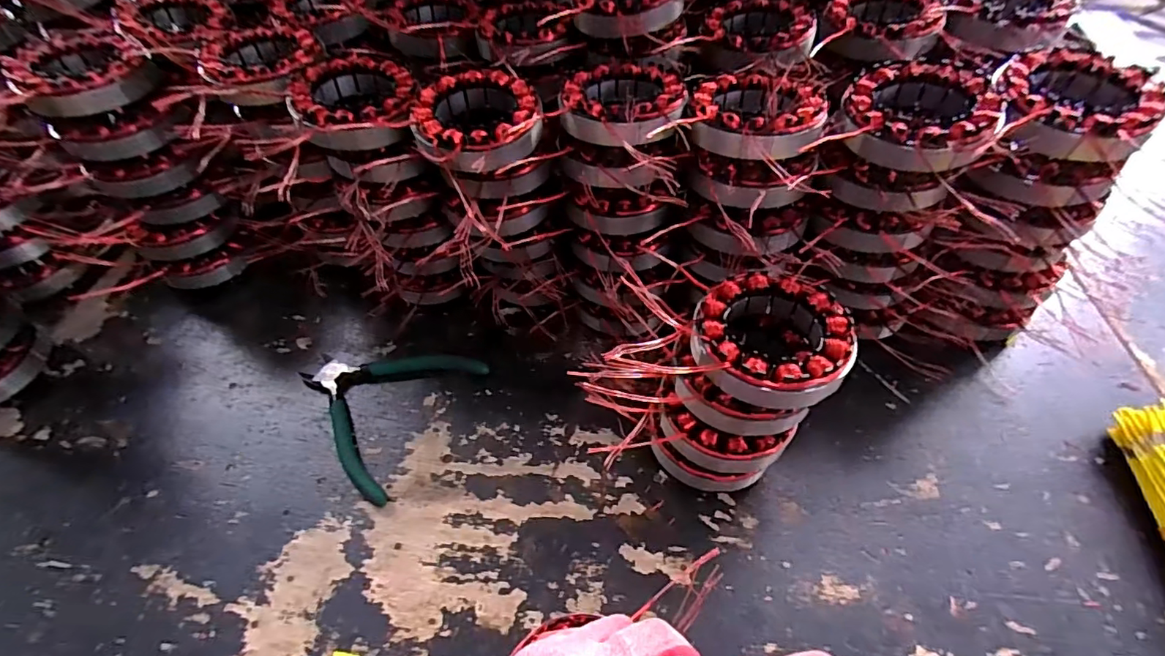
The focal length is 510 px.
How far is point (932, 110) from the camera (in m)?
0.306
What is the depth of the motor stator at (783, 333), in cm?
29.8
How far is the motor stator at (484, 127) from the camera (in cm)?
34.6
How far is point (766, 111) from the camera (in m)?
0.326
